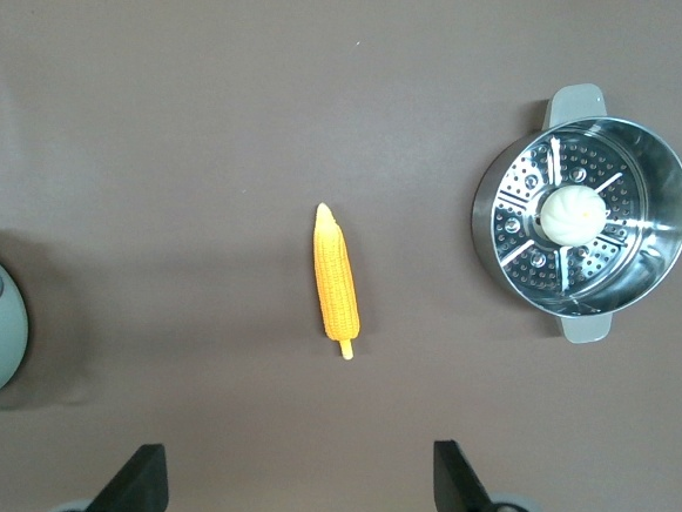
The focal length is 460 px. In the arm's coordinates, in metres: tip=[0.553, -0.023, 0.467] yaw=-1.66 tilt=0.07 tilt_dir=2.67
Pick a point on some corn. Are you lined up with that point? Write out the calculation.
Corn: pixel (335, 282)
Spot straight below the gripper: (328, 271)
Offset right in the image ≈ 0.008 m
Offset up in the image ≈ -0.014 m
Image right, in the arm's axes = (cos(yaw), sin(yaw)) = (cos(-1.66), sin(-1.66)) = (-0.089, -0.996)
Image up, in the arm's axes = (-sin(yaw), cos(yaw)) = (0.996, -0.089)
Move = offset right · image right + offset up · image up = 0.008 · (-0.089, -0.996) + (-0.014) · (0.996, -0.089) = (-0.015, -0.007) m
New position = tip + move = (0.553, -0.023) + (-0.015, -0.007) = (0.538, -0.030) m
Length of the move = √((-0.015)² + (-0.007)²) = 0.017 m
Lined up (within 0.02 m)? 0.017 < 0.02, so yes
